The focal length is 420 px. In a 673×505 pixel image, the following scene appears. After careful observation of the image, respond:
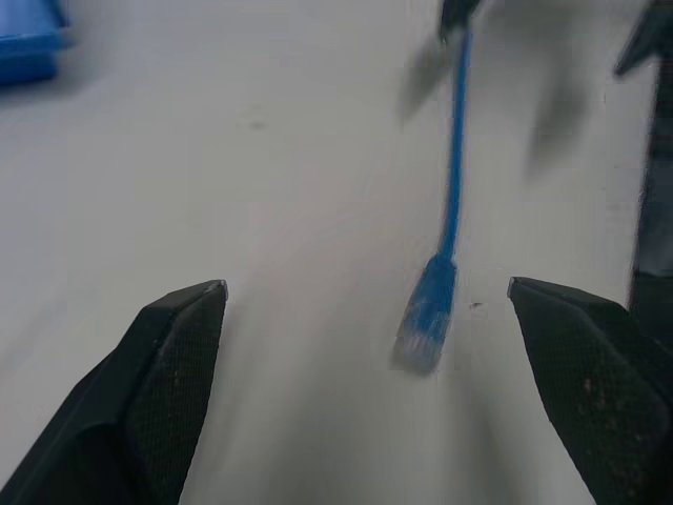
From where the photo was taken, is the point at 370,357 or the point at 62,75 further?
the point at 62,75

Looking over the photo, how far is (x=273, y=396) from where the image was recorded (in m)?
0.124

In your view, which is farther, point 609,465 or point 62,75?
point 62,75

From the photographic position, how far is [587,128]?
199 millimetres

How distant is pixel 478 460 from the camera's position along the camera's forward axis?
114 millimetres

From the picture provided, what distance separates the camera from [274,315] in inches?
5.44

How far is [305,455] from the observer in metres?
0.115

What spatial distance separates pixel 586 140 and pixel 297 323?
6.40 inches

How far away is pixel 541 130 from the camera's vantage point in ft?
0.641

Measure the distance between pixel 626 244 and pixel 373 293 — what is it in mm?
106

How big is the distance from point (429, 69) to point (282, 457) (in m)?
0.196

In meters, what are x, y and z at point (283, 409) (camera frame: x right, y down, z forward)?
(-0.016, 0.046, 0.121)

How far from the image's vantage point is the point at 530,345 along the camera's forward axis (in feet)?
0.299

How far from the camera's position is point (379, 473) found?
11.3cm

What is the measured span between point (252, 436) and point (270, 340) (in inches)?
1.16

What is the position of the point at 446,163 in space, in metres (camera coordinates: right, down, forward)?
(0.047, -0.039, 0.179)

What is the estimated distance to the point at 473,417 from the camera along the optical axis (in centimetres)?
12.2

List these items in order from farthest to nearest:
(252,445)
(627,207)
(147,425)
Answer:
(627,207), (252,445), (147,425)

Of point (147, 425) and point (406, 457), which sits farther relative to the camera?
point (406, 457)

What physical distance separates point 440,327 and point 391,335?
0.053 feet

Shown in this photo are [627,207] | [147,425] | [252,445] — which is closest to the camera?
[147,425]

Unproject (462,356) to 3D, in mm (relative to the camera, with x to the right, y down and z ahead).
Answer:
(40, 32, 131)

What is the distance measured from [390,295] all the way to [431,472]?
56 mm
